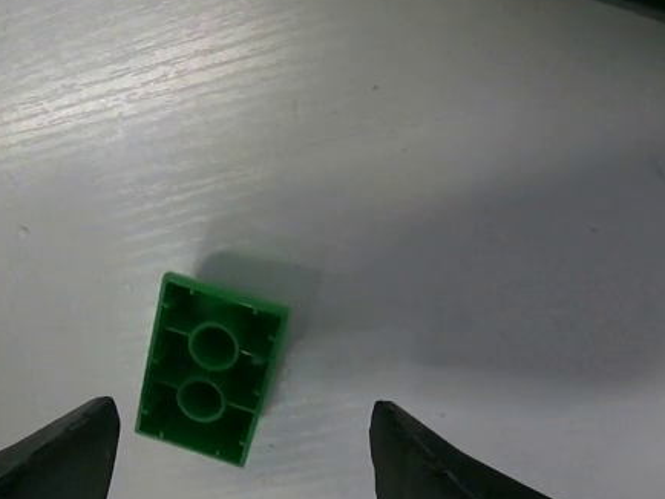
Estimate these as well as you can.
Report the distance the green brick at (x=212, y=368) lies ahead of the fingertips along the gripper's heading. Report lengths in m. 0.009 m
